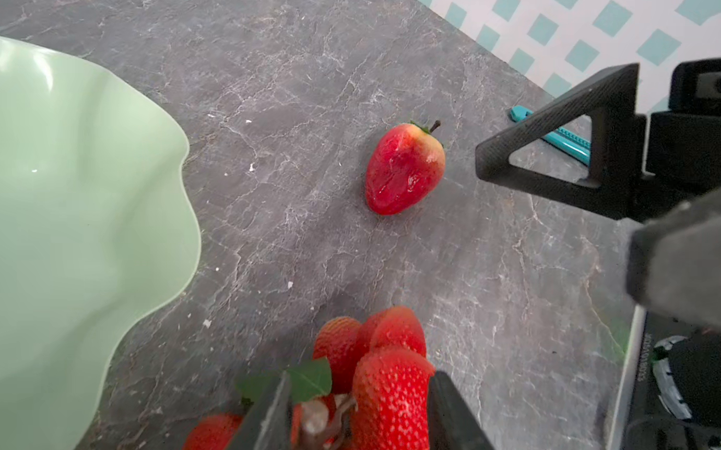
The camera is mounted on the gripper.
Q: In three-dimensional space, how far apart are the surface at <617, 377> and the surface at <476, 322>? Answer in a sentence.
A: In the real scene, the surface at <617, 377> and the surface at <476, 322> are separated by 11.4 cm, point to point.
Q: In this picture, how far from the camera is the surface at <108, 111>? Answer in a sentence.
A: The surface at <108, 111> is at a depth of 19.7 cm.
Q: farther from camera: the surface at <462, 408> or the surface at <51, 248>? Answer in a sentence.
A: Of the surface at <462, 408> and the surface at <51, 248>, the one farther from the camera is the surface at <51, 248>.
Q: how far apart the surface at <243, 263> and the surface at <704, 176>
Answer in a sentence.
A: The direct distance between the surface at <243, 263> and the surface at <704, 176> works out to 23.9 cm.
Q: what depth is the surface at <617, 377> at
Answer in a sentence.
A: The surface at <617, 377> is at a depth of 27.1 cm.
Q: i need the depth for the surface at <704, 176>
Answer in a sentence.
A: The surface at <704, 176> is at a depth of 14.1 cm.
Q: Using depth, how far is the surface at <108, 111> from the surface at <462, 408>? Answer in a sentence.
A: Measured in 3D, the distance from the surface at <108, 111> to the surface at <462, 408> is 22.8 cm.
